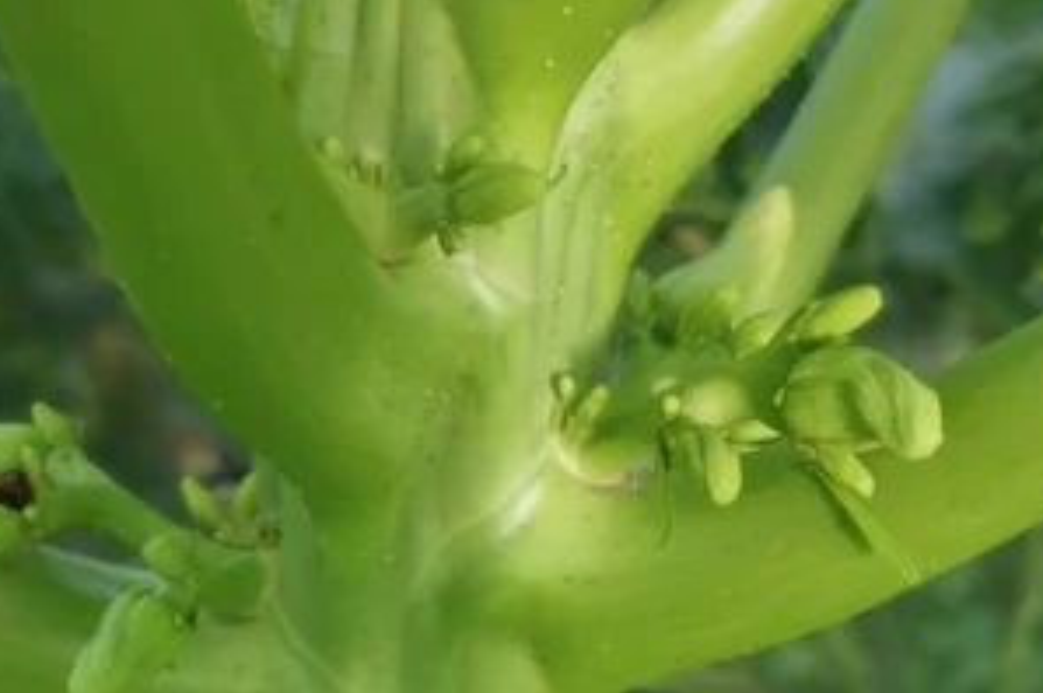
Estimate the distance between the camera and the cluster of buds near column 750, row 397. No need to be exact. 600 mm
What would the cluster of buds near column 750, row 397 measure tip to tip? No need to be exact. 60 mm
